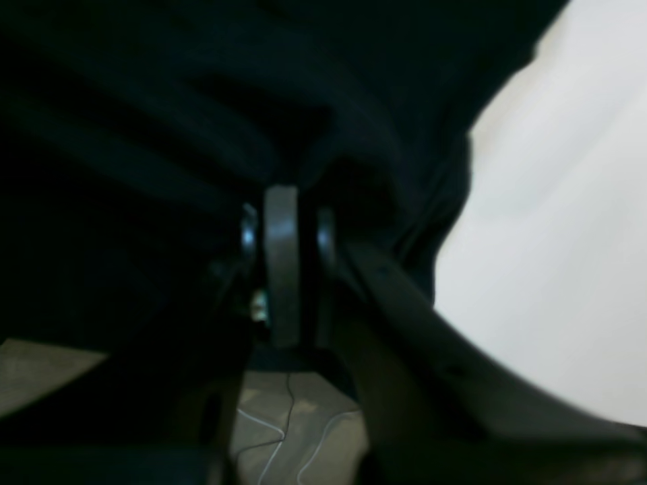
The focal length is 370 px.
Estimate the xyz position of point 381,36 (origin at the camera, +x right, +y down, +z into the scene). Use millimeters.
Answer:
(20, -73, 132)

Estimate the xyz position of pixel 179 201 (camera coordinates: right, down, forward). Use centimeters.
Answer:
(-4.9, -1.4, 12.3)

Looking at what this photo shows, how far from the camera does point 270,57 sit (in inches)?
4.75

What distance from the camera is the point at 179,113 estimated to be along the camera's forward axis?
117mm

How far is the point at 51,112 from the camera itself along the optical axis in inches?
4.31

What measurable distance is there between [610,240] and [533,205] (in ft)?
0.227

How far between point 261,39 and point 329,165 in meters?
0.047

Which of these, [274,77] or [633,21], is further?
[633,21]

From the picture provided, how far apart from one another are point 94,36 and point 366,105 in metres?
0.090

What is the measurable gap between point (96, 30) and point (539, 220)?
21.7 cm

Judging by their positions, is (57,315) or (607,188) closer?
(57,315)

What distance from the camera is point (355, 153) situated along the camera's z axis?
125 millimetres

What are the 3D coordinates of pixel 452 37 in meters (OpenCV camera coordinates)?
(0.047, -0.074, 0.137)

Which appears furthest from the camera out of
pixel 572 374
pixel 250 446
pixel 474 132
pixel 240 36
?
pixel 250 446

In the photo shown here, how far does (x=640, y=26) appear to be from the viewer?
7.58 inches

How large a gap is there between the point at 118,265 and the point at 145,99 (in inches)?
2.26

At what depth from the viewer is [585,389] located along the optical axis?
26.5 centimetres

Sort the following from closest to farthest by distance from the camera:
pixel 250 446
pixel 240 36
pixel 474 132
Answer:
pixel 240 36 < pixel 474 132 < pixel 250 446

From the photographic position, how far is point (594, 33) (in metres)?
0.184

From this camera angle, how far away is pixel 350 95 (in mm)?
128

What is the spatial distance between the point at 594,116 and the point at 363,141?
0.488 feet

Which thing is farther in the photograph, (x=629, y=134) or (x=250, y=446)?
(x=250, y=446)

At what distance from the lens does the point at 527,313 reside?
0.224m
